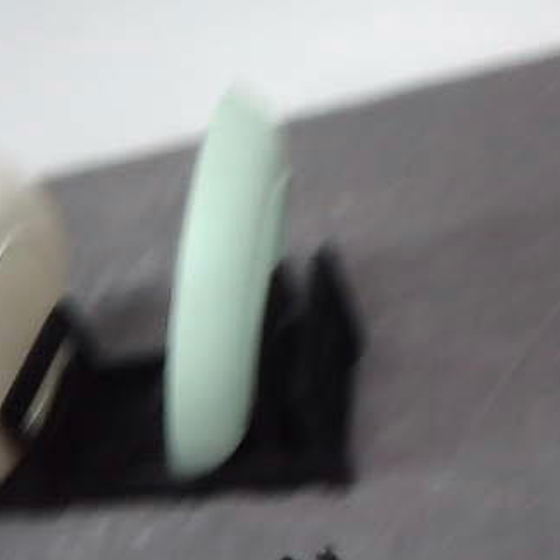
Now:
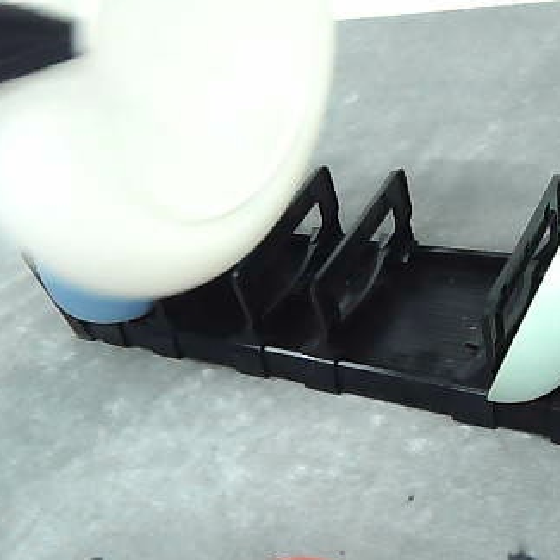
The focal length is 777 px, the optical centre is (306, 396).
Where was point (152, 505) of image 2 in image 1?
out of view
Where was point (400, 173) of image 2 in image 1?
[69, 301]
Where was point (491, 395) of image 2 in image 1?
[184, 467]
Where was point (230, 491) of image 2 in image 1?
out of view
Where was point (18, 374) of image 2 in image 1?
out of view
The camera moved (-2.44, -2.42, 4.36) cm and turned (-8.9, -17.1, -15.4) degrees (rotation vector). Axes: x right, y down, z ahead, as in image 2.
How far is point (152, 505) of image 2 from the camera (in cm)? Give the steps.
In image 1: out of view, so can't triangulate
Estimated depth ≈ 42.5 cm
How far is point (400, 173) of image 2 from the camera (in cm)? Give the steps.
In image 1: (69, 301)
Lens distortion: small
Corrected for the turn = (69, 301) rotated by (8.9, 17.1, 15.4) degrees = (351, 153)
Parallax in x = 351 - 400 = -49 px
Pixels from centre = 351 - 306 = 45 px
Depth = (focal length * move right - pixels from centre * move ahead) / parallax = (777 * (-2.44) - 45 * 4.36) / (-49) = (-1895.88 - 196.2) / (-49) = -2092.08 / (-49) = 42.7 cm
